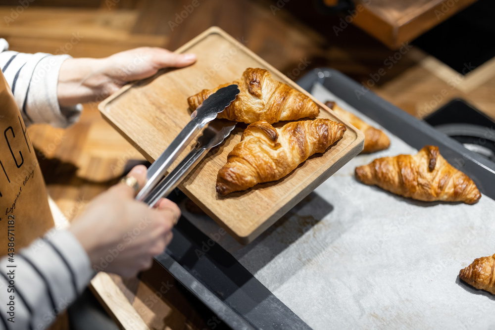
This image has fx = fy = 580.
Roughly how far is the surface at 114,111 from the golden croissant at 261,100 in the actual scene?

7.1 in

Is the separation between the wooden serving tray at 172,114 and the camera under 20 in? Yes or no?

No

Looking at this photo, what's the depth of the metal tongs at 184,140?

I'd say 24.6 in.

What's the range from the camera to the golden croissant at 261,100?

That's 26.3 in.

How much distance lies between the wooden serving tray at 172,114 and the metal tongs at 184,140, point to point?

3.5 in

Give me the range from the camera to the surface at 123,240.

The camera is 21.0 in from the surface at 123,240.

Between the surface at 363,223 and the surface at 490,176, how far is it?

About 6.6 in apart.

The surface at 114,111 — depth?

About 27.6 in.

